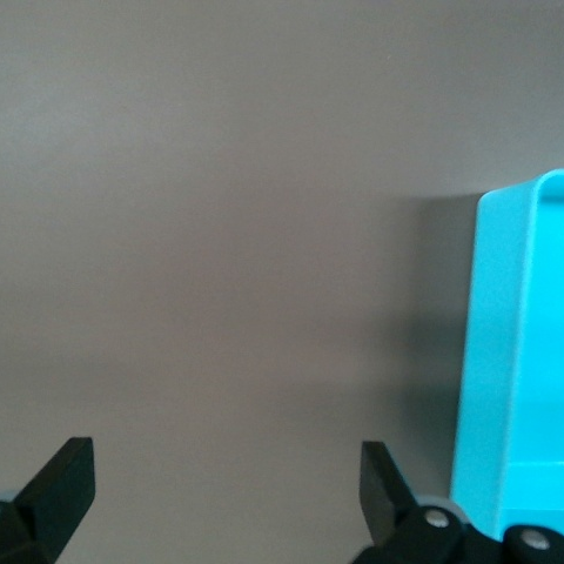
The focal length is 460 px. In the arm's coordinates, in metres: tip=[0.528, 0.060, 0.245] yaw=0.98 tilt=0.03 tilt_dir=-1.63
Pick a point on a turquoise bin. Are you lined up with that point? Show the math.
Turquoise bin: at (544, 451)
Spot straight below the gripper: (253, 314)
Offset right in the picture ~ 0.274 m
Offset up in the picture ~ -0.138 m
Picture right, in the arm's axes = (cos(yaw), sin(yaw)) = (cos(0.98), sin(0.98)) = (0.557, 0.830)
Picture up, in the arm's axes = (-sin(yaw), cos(yaw)) = (-0.830, 0.557)
Move = offset right * picture right + offset up * picture up = 0.274 * (0.557, 0.830) + (-0.138) * (-0.830, 0.557) = (0.267, 0.151) m
Goal = tip + move = (0.528, 0.060) + (0.267, 0.151) = (0.795, 0.211) m
Length of the move = sqrt(0.267**2 + 0.151**2) = 0.307 m
Lined up (within 0.02 m)? 0.307 >= 0.02, so no
